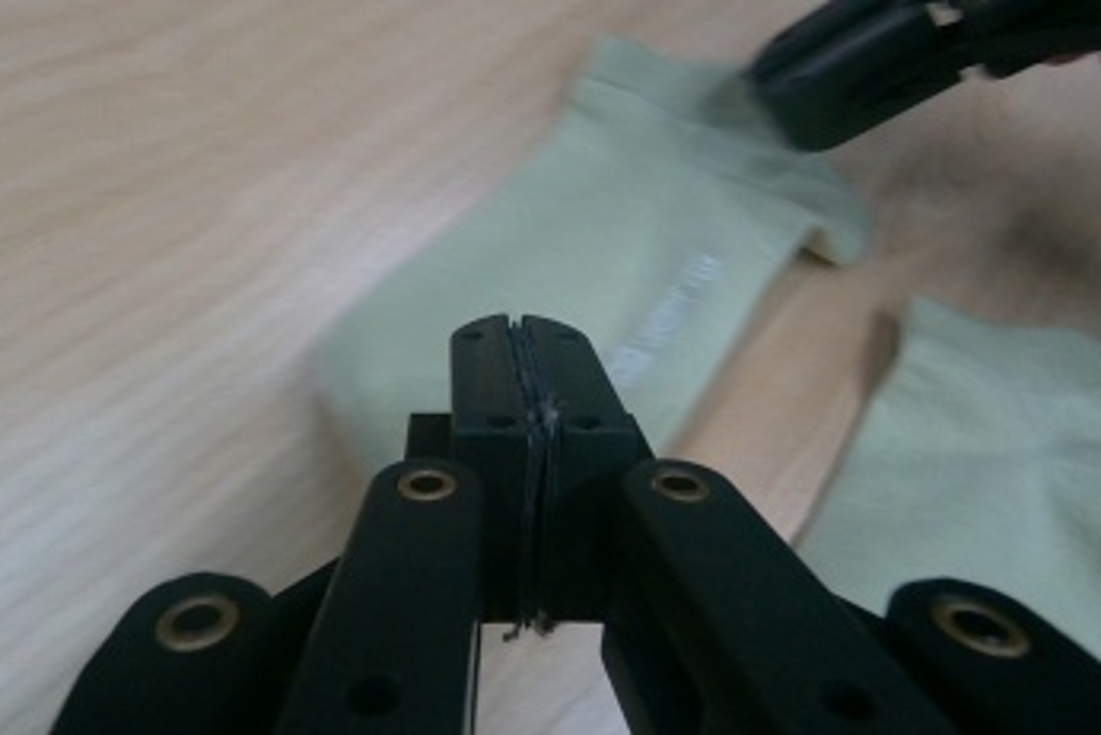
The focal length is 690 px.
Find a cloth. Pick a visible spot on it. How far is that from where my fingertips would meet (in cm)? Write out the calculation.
Where the fingertips would meet: pixel (507, 399), depth ≈ 11.4 cm
Cloth: pixel (634, 240), depth ≈ 18.9 cm
Ahead = object depth - fingertip depth = 18.9 - 11.4 = 7.5 cm
Right of the fingertips ≈ 4.1 cm
Down from the fingertips ≈ -3.9 cm
Total distance = √(ahead² + right² + down²) = √(7.5² + 4.1² + (-3.9)²) = 9.4 cm
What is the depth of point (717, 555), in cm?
6.4
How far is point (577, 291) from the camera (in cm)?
17.7
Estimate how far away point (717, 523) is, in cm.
6.8
